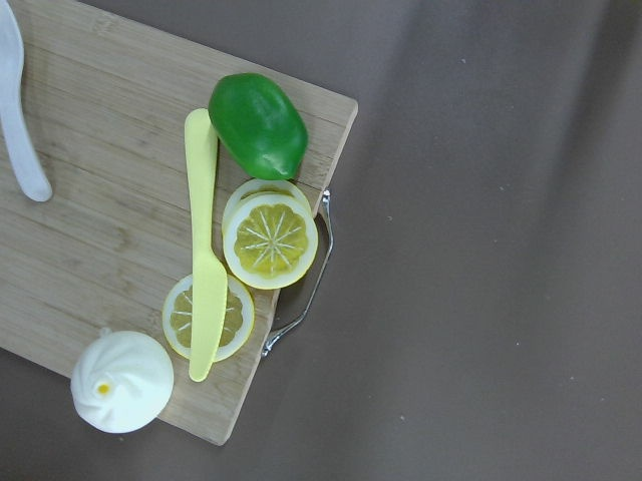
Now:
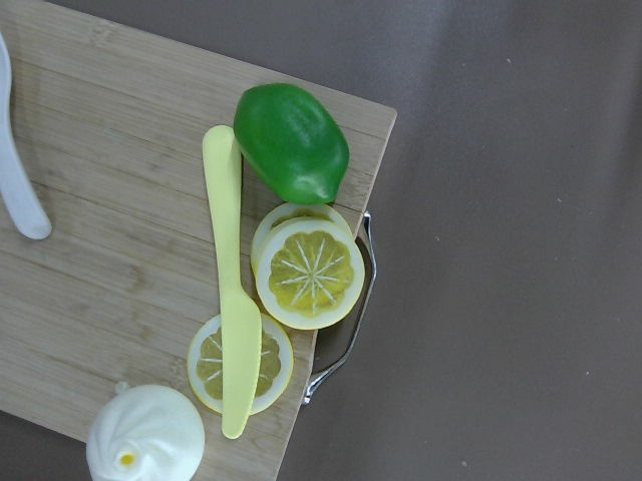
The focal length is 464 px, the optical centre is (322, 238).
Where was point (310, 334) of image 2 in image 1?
[270, 294]
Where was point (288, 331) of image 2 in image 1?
[251, 291]
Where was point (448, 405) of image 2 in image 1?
[390, 365]
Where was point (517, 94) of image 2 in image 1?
[469, 91]
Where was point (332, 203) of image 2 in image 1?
[294, 181]
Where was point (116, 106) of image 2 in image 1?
[113, 88]
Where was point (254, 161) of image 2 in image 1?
[224, 140]
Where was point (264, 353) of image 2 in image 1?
[228, 309]
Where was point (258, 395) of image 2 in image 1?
[221, 345]
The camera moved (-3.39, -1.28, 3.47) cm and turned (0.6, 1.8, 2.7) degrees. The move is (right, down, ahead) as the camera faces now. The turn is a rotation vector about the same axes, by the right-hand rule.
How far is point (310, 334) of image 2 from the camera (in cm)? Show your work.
Match in image 1: (270, 294)
Lens distortion: small
Corrected for the turn = (270, 294) rotated by (-0.6, -1.8, -2.7) degrees = (258, 302)
Shift in x = 258 - 310 = -52 px
Pixels from centre = 258 - 322 = -64 px
Depth = (focal length · move right - pixels from centre · move ahead) / shift = (464 · (-3.39) - (-64) · 3.47) / (-52) = (-1572.96 - (-222.08)) / (-52) = -1350.88 / (-52) = 26.0 cm
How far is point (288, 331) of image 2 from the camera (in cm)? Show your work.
Match in image 1: (251, 291)
Lens distortion: small
Corrected for the turn = (251, 291) rotated by (-0.6, -1.8, -2.7) degrees = (239, 300)
Shift in x = 239 - 288 = -49 px
Pixels from centre = 239 - 322 = -83 px
Depth = (focal length · move right - pixels from centre · move ahead) / shift = (464 · (-3.39) - (-83) · 3.47) / (-49) = (-1572.96 - (-288.01)) / (-49) = -1284.95 / (-49) = 26.2 cm
